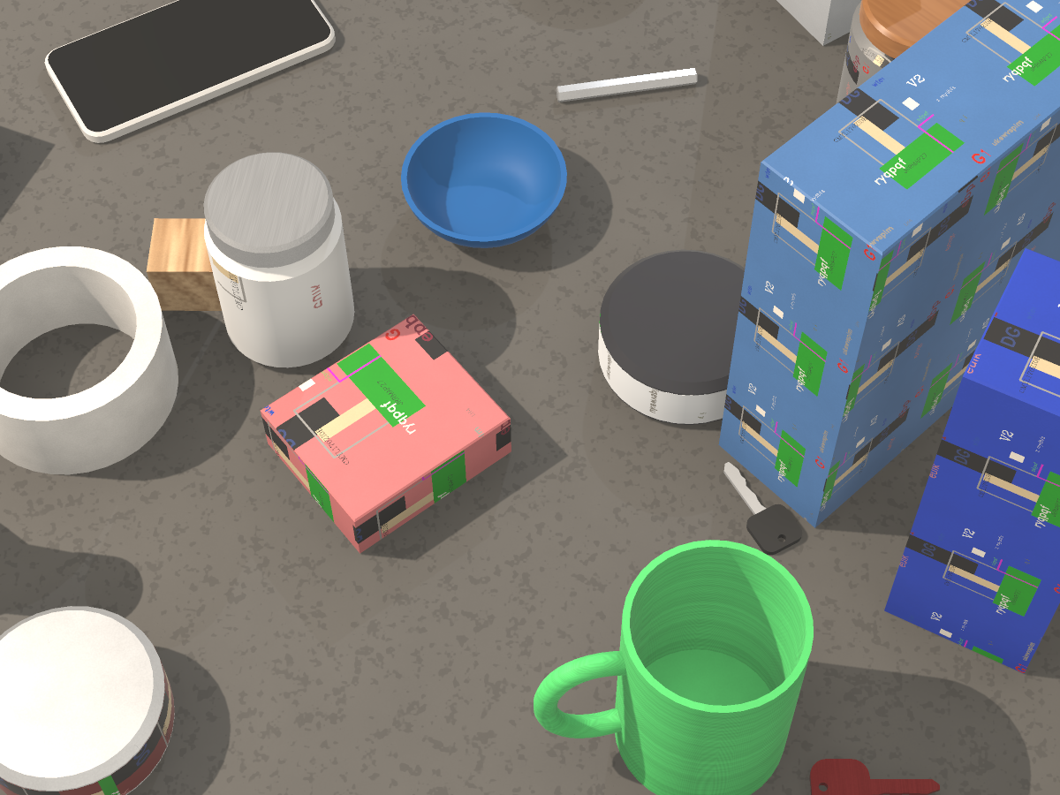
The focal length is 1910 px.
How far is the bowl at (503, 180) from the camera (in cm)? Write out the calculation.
True size ≈ 8.4 cm
Edges: (401, 180), (565, 180)
Size in the image = 565 - 401 = 164 px
Depth = focal length · true size / size in the image = 1910 · 8.4 / 164 = 97.8 cm
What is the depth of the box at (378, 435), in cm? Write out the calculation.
True size ≈ 9.3 cm
Edges: (304, 486), (469, 375)
Size in the image = √((469 - 304)² + (486 - 375)²) = 199 px
Depth = focal length · true size / size in the image = 1910 · 9.3 / 199 = 89.3 cm
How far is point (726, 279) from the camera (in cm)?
92.4
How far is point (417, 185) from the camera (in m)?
0.982
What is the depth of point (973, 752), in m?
0.829
